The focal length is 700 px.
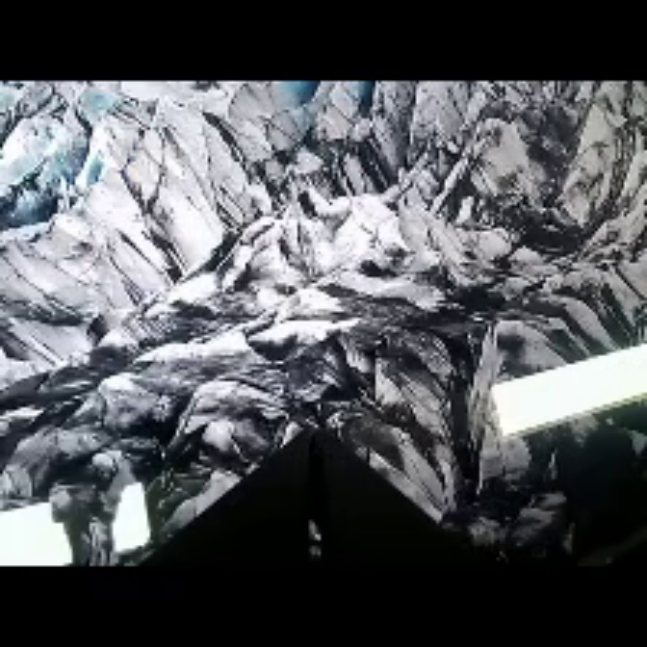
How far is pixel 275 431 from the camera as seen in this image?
0.50 meters

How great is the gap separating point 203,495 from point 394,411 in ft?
0.51

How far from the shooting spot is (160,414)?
0.48 metres

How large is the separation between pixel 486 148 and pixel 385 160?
0.301 feet

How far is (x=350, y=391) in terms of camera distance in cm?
52.2

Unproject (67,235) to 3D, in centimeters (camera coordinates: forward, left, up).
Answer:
(46.9, 15.9, 6.7)

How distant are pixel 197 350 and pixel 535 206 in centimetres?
30.7

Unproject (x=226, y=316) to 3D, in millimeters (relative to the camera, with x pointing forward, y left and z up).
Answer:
(498, 55, 13)

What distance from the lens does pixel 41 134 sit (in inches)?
18.43

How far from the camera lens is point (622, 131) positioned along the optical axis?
0.61 m

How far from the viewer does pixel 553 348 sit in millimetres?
575

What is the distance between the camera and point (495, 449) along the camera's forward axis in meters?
0.55

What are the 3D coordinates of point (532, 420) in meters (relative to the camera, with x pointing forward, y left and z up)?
(0.563, -0.187, -0.070)

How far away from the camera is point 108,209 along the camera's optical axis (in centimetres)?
47.8

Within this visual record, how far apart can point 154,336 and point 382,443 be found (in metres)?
0.19

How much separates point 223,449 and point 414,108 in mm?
305

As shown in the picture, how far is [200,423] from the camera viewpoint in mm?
487

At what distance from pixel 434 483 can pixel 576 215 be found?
0.851ft
